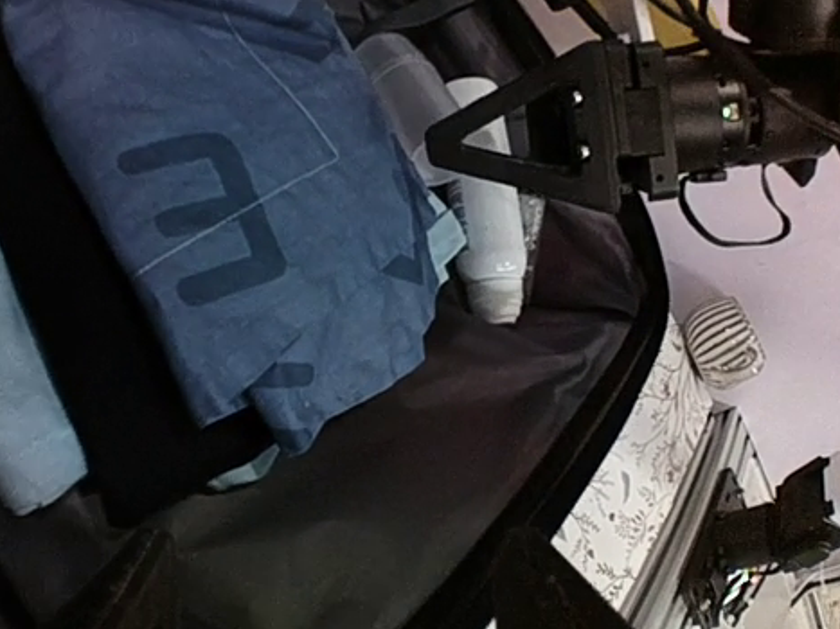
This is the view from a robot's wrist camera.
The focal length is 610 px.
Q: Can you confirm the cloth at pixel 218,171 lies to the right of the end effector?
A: no
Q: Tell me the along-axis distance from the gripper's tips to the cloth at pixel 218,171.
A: approximately 0.134 metres
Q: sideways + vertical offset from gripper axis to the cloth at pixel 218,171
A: left by 0.041 metres and up by 0.023 metres
